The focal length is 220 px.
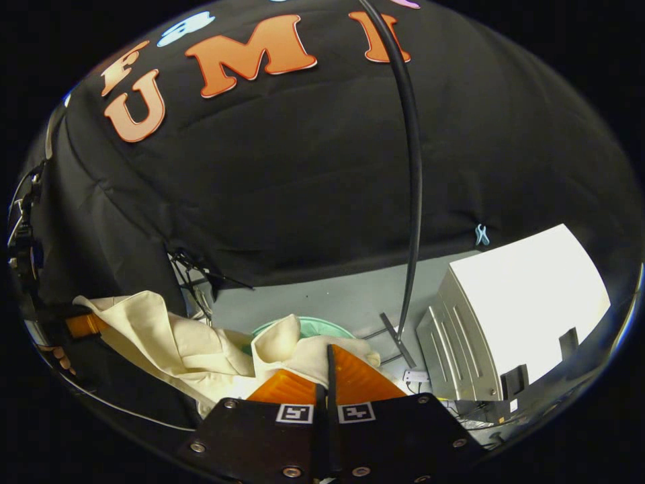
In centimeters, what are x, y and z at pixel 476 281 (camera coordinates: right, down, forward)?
(37.8, 10.7, 42.5)

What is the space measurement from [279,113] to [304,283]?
3.306 ft

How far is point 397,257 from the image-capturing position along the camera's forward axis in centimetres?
116.1

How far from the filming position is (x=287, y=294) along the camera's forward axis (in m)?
1.209

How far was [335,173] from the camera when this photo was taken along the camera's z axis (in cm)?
76.4

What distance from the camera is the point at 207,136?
576 mm

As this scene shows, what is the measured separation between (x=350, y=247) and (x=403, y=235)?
11.20 inches

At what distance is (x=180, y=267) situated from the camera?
40.66 inches

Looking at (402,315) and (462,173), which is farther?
(462,173)

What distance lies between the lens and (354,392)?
0.077 m

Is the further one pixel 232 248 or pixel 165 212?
pixel 232 248

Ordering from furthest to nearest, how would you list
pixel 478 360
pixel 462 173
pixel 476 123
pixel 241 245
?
1. pixel 241 245
2. pixel 462 173
3. pixel 476 123
4. pixel 478 360

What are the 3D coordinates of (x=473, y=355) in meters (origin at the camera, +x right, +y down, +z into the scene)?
(0.376, 0.314, 0.363)

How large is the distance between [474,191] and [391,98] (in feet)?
2.187

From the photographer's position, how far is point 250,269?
3.791ft

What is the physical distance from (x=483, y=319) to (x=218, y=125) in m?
0.969

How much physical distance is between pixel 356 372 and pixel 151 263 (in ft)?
3.613

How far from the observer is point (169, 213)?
796 millimetres

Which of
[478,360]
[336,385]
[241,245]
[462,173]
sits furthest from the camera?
[241,245]

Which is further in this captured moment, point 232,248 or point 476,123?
point 232,248

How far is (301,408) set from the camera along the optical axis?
0.204 ft

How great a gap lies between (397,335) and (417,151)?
2.730 ft

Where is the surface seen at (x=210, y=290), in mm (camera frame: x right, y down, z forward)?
(-731, 358, 1242)
